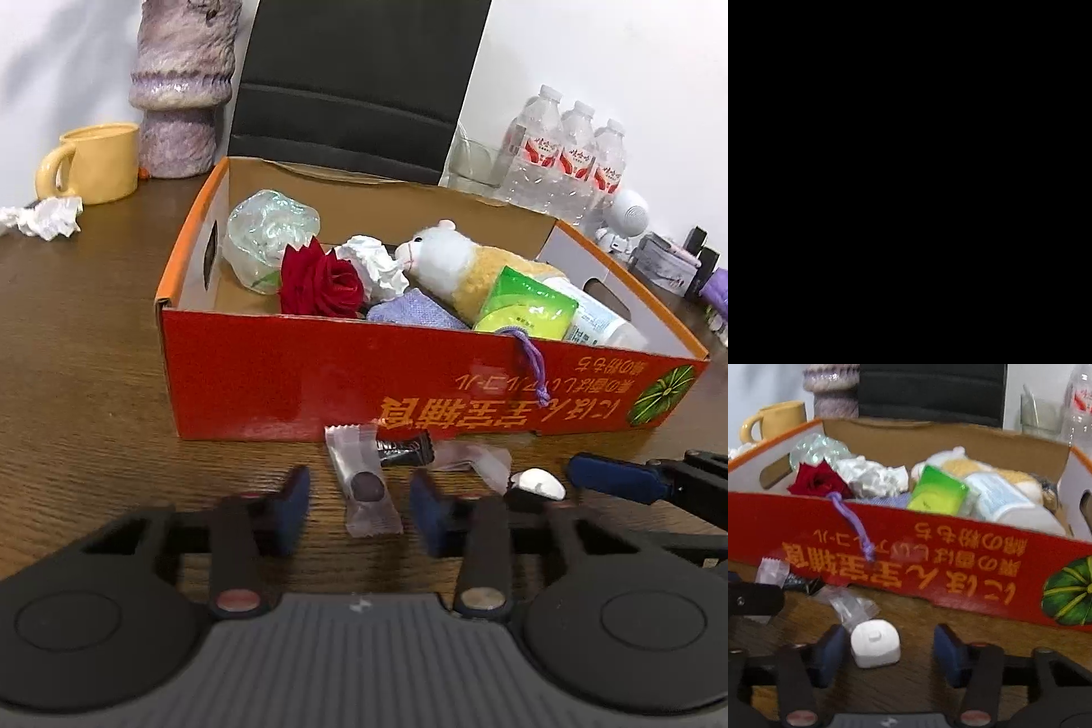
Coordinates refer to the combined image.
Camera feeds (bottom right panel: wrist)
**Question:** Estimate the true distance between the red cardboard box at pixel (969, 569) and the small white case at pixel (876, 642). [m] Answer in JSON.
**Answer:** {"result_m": 0.066}

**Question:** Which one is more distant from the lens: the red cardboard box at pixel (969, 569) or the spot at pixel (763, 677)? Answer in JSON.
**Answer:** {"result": "red cardboard box at pixel (969, 569)"}

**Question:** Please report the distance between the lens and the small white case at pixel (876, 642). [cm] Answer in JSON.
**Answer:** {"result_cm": 15.6}

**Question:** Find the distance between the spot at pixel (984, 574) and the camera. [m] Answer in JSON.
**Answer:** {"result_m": 0.163}

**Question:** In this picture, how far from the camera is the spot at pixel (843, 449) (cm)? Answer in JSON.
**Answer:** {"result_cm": 29.7}

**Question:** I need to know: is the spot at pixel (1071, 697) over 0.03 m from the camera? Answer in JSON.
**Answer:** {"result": true}

